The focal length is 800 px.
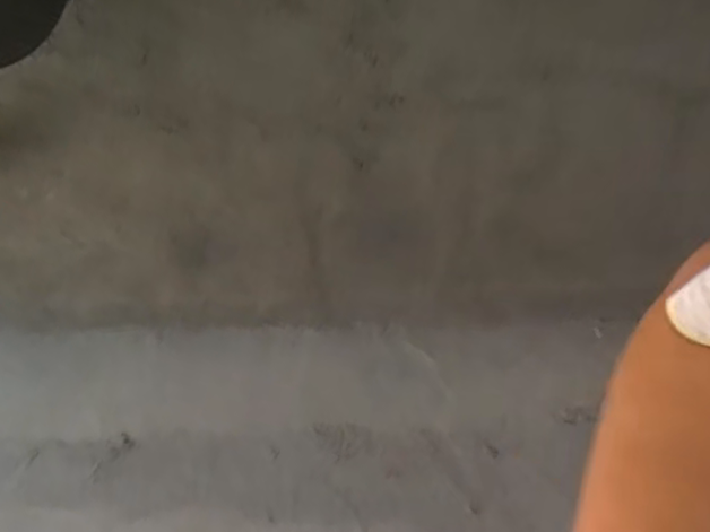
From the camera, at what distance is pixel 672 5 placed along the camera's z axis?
4.705 ft

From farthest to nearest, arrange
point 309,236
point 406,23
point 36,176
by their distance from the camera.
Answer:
point 309,236, point 36,176, point 406,23

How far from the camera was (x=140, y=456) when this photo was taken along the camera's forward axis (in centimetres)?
160.9

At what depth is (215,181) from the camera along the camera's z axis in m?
1.64

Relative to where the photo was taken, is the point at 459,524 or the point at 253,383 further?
the point at 253,383

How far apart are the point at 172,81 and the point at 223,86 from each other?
9.4cm

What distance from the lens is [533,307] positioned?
1822 millimetres

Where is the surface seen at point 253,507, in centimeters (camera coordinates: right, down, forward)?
(-20.6, 48.4, 162.0)

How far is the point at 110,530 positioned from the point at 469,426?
0.74 metres

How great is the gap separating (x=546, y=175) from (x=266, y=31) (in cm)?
64.4

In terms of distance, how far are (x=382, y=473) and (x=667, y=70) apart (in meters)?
0.91

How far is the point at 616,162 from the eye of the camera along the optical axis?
5.368 ft

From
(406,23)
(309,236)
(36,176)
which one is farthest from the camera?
(309,236)

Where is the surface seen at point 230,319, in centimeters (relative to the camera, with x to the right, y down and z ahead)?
(-29.0, 12.2, 183.9)

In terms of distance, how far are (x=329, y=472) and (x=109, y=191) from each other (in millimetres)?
723

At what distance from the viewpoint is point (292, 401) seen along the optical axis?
187.8 cm

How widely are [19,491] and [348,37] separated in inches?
42.61

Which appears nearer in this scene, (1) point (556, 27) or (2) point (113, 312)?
(1) point (556, 27)

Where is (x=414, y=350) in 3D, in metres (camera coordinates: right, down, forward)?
(0.128, 0.189, 1.856)

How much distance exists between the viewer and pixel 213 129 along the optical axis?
1.53 meters

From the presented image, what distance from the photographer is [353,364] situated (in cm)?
187.1

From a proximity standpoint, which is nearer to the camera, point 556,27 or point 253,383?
point 556,27

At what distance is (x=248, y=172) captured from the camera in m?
1.62
